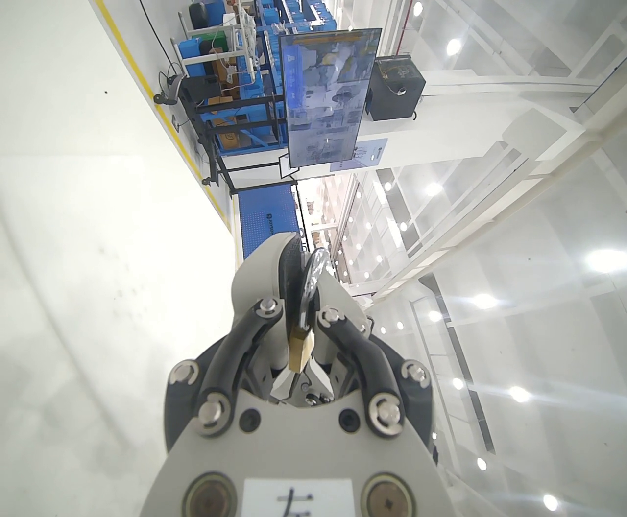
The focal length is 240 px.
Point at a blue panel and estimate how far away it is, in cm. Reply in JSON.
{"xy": [268, 221], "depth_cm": 367.9}
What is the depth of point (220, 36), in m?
2.53
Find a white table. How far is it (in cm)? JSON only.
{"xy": [73, 293], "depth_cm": 19.6}
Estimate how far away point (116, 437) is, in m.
0.22
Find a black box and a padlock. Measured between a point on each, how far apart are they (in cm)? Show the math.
Black box: at (395, 89), depth ≈ 274.4 cm
Padlock: at (299, 350), depth ≈ 11.4 cm
Offset across the image ≈ 235.7 cm
Depth offset = 274.4 - 11.4 = 263.0 cm
Distance = sqrt(offset across the image^2 + depth offset^2) = sqrt(235.7^2 + 263.0^2) = 353.2 cm
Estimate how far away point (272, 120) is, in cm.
235.7
